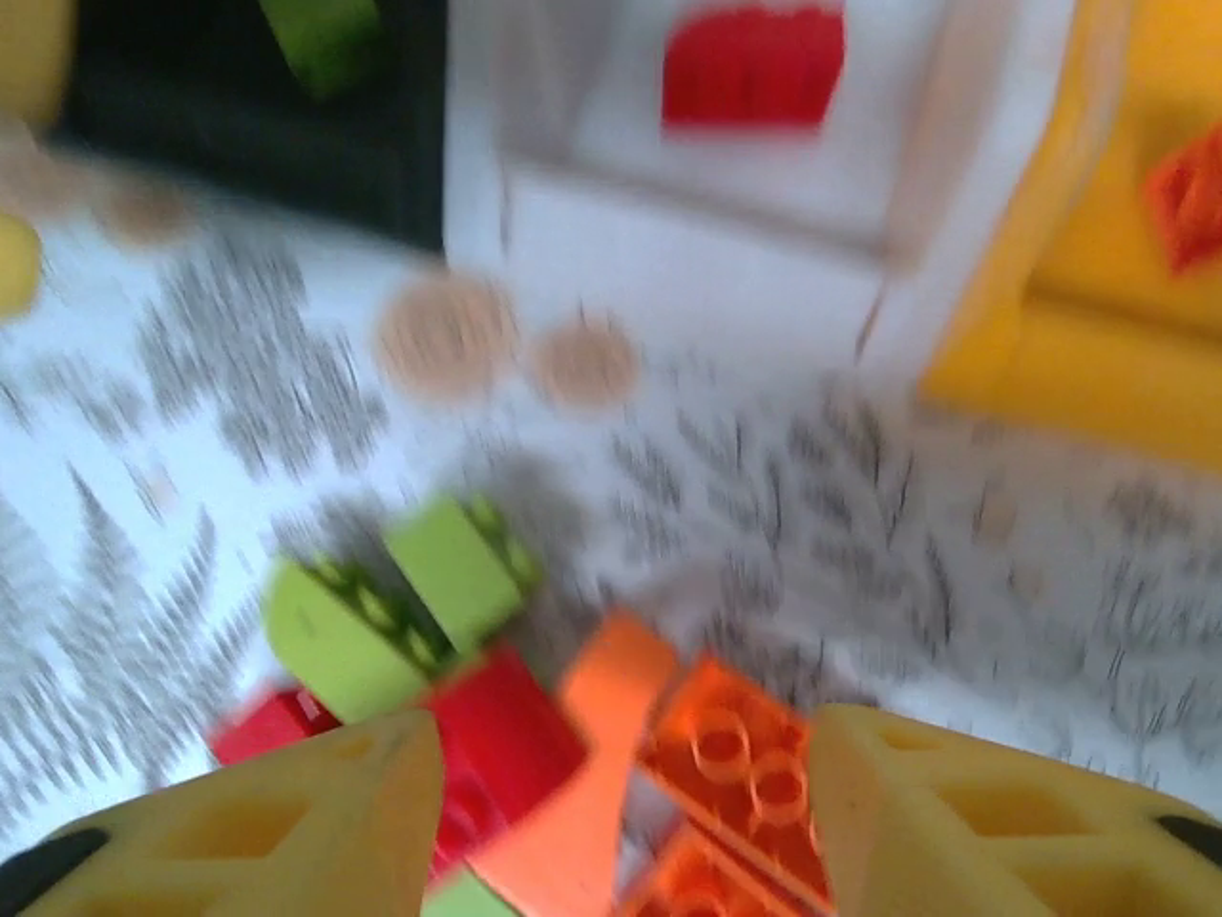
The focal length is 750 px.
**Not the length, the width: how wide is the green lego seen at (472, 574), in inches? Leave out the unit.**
1.0

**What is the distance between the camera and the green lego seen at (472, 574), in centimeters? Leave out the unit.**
17.2

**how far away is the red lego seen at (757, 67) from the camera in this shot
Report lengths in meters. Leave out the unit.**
0.202

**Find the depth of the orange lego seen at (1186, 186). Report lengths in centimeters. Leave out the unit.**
20.2

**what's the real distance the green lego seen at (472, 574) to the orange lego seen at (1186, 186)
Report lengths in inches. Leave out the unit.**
8.5

